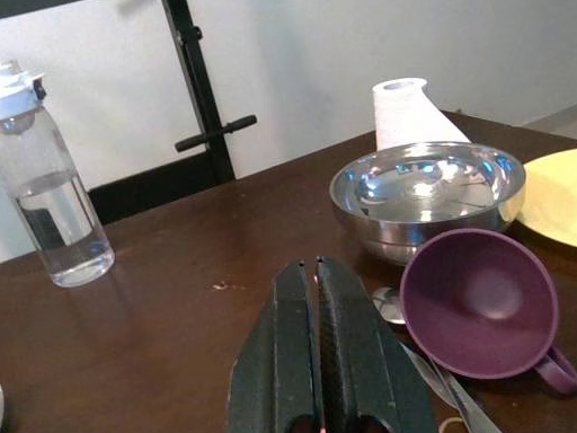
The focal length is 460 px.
From where the picture was taken, pixel <414, 329> is about 0.303 meters away.
Pixel <493, 381> sits 0.291 meters from the camera.
Along the optical axis, pixel <50, 201> is offset behind pixel <77, 358> by 0.065 meters.
The vector from pixel <346, 247> to pixel <558, 389> has a length of 0.221 meters.
Given pixel <558, 389> and pixel <264, 385>, the farther one from the lens is pixel <558, 389>.
From where the picture was taken, pixel <346, 247> is about 0.457 meters away.
In the real scene, pixel <50, 201> and pixel <493, 381> are separated by 0.418 meters, point to point.
